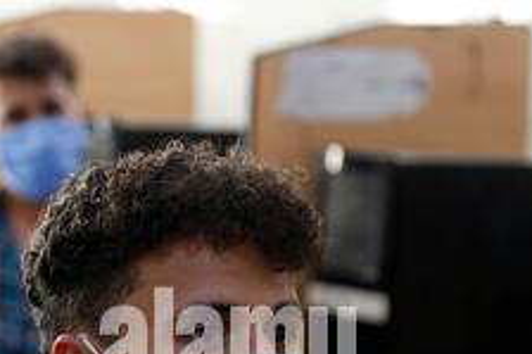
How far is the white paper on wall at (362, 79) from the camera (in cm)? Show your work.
Edge pixels: (279, 83), (431, 83)
Real size ≈ 25.7 cm
Size in pixels = 431 − 279 = 152 px
Focal length ≈ 1730 px
Depth = focal length × real size ÷ size in pixels = 1730 × 25.7 ÷ 152 = 292.5 cm
